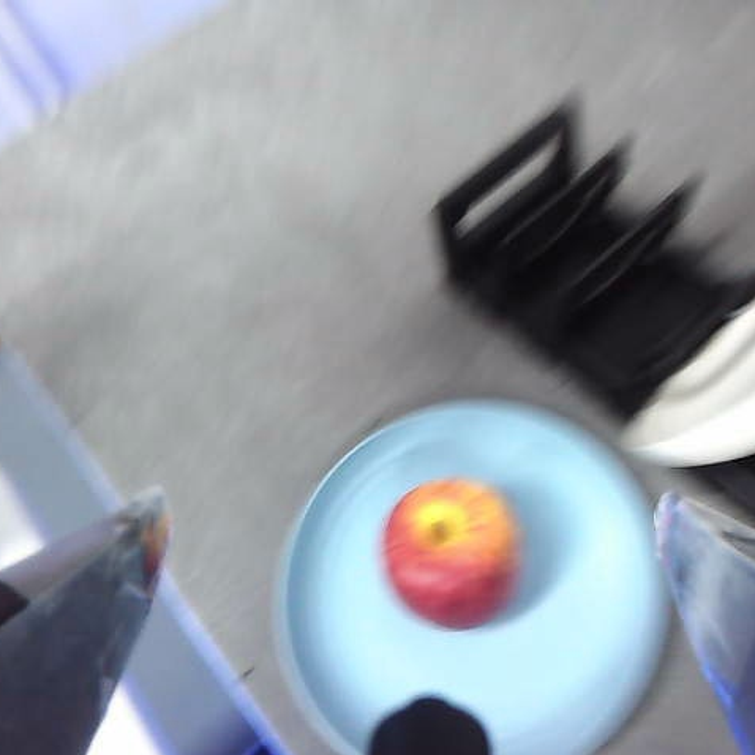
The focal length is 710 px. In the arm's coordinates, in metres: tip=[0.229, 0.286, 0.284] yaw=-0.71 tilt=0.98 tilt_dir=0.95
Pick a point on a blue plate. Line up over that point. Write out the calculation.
Blue plate: pixel (555, 672)
Where the gripper would land: (475, 735)
Offset right in the image ≈ 0.041 m
Offset up in the image ≈ 0.027 m
Image right, in the arm's axes = (cos(yaw), sin(yaw)) = (cos(-0.71), sin(-0.71)) = (0.758, -0.652)
Image up, in the arm's axes = (-sin(yaw), cos(yaw)) = (0.652, 0.758)
Move = offset right · image right + offset up · image up = 0.041 · (0.758, -0.652) + 0.027 · (0.652, 0.758) = (0.049, -0.006) m
New position = tip + move = (0.229, 0.286) + (0.049, -0.006) = (0.278, 0.280) m
Distance to move = √(0.049² + (-0.006)²) = 0.049 m
Lined up to begin with (within 0.02 m)? 0.049 ≥ 0.02, so no
